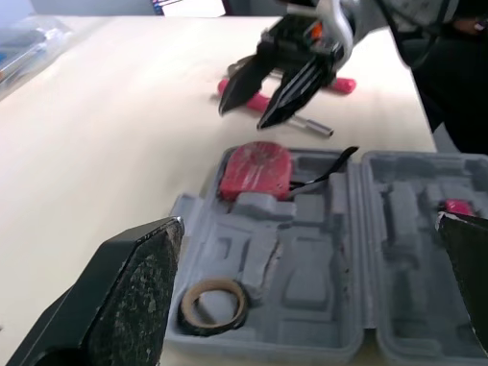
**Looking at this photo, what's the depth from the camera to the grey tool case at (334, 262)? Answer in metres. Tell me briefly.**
0.254 m or so.

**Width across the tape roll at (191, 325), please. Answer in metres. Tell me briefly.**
I'd say 0.041 m.

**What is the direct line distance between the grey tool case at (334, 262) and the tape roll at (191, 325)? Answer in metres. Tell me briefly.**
Estimated: 0.100 m.

